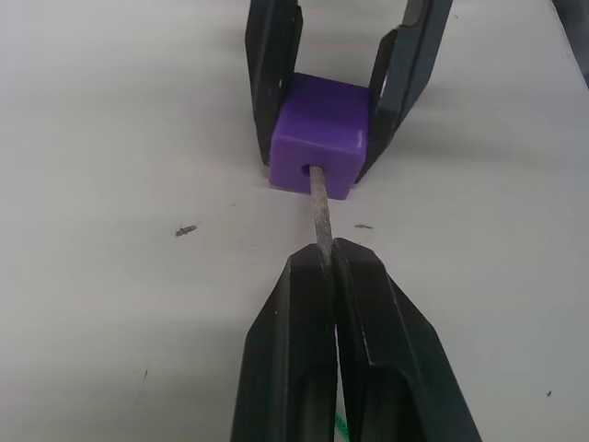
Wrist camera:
Q: What is the Euclidean distance between pixel 295,134 and the purple block at 319,150? I need it in mm.
A: 9mm
Q: What is the Euclidean distance between pixel 298,117 and pixel 196,248? I need it in mm.
A: 54mm
Q: What is the Euclidean distance between pixel 289,157 and pixel 363,109? I need it in mm.
A: 29mm
Q: What is the Euclidean distance between pixel 394,107 and pixel 366,276? I need it in mm.
A: 62mm
